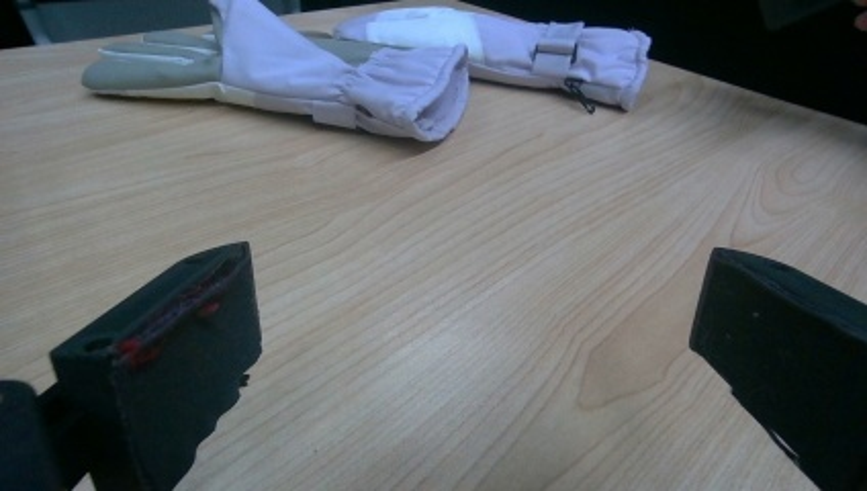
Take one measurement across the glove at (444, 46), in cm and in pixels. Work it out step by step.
Actual size ≈ 24.3 cm
Endpoints: (334, 31), (646, 75)
Size in the image = √((646 - 334)² + (75 - 31)²) = 315 px
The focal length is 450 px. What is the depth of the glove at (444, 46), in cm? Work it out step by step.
Depth = focal length · actual size / size in the image = 450 · 24.3 / 315 = 34.7 cm
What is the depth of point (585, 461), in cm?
12.7
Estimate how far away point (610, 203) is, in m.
0.232
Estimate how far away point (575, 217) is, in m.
0.221
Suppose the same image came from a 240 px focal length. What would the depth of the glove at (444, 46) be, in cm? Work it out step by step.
Depth = focal length · actual size / size in the image = 240 · 24.3 / 315 = 18.5 cm
